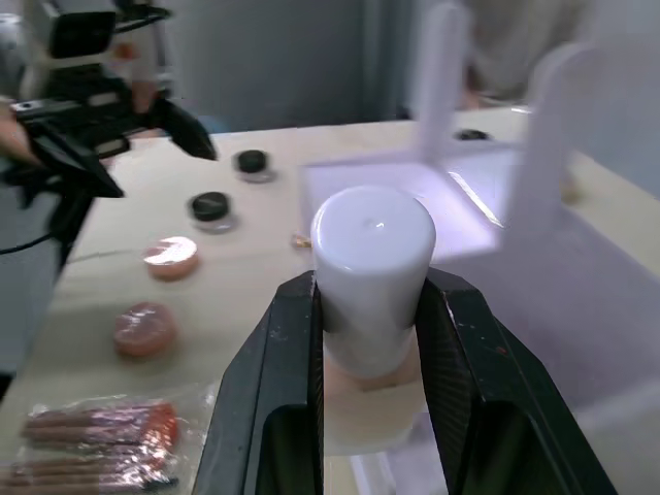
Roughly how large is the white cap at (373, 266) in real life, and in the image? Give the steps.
True size ≈ 4.8 cm
Edges: (373, 186), (373, 378)
Apparent size = 378 - 186 = 192 px
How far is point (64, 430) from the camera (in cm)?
29.3
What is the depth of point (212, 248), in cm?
47.7
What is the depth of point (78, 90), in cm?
28.1
